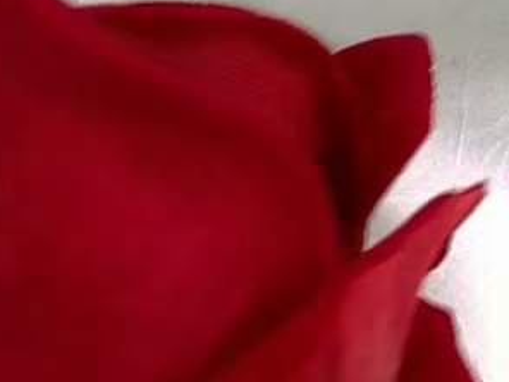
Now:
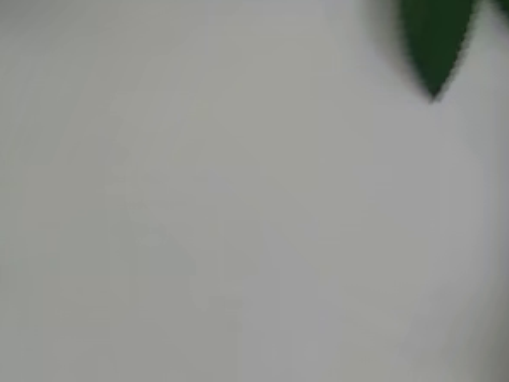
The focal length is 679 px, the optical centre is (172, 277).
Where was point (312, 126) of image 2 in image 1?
out of view
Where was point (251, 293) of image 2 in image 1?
out of view
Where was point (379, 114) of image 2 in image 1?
out of view
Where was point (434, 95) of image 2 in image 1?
out of view
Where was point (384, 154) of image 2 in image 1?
out of view
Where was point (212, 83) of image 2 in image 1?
out of view
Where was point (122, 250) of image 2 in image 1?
out of view
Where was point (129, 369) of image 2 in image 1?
out of view
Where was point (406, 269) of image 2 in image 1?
out of view
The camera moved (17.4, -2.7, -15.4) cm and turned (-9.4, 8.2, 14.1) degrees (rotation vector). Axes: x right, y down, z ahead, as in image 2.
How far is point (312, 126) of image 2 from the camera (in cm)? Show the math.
Match in image 1: out of view, so can't triangulate
Depth ≈ 24.6 cm
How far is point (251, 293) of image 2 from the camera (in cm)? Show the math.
Match in image 1: out of view, so can't triangulate
Depth ≈ 25.4 cm
